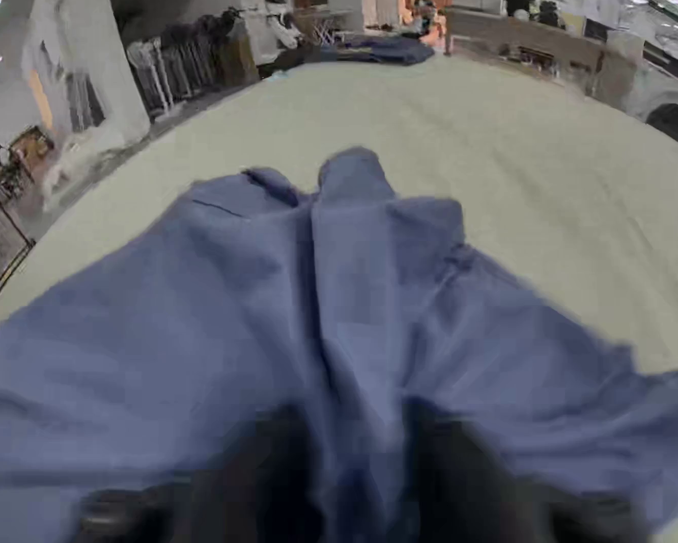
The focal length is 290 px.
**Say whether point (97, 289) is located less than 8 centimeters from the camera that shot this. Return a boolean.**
False

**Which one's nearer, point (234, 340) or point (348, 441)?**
point (348, 441)

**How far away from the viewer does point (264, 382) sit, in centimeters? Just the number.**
14.7

